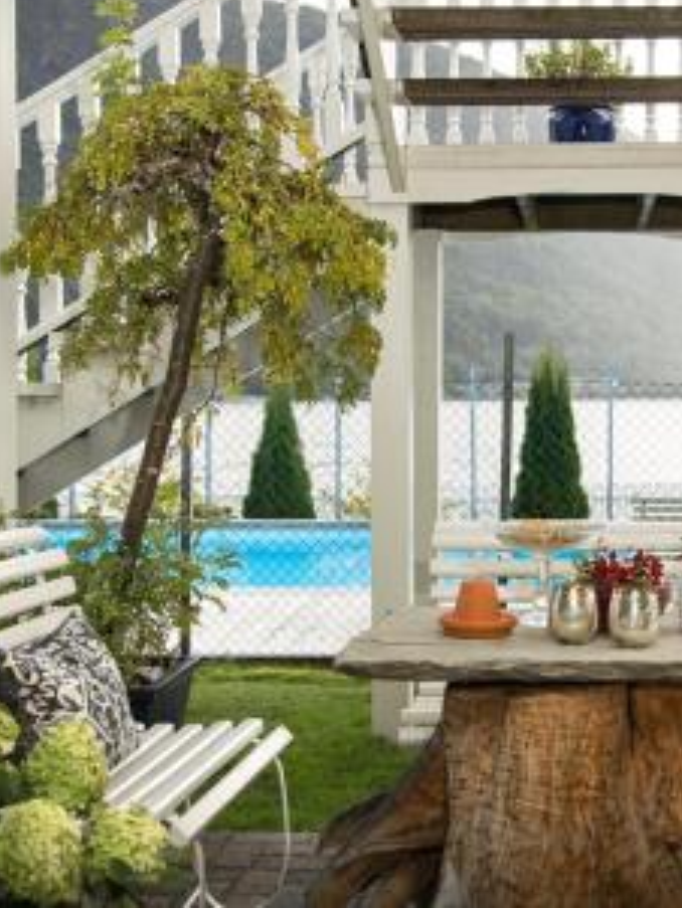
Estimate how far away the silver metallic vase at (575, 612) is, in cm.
347.7
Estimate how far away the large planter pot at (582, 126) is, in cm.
593.4
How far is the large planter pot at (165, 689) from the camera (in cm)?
429.9
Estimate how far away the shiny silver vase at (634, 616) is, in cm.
340.4
